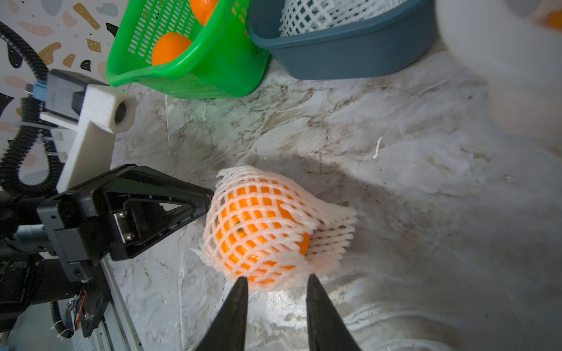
Right now, the blue bin @ (x=369, y=48) is 158 mm from the gripper tips.
The fingertips would draw level with the round orange @ (x=172, y=43) after a forward move of 262 mm.
The green basket @ (x=219, y=68) is located 195 mm from the end effector's fingertips.
The lateral shift required before the jaws line up with the round orange @ (x=172, y=43) is 150 mm left.
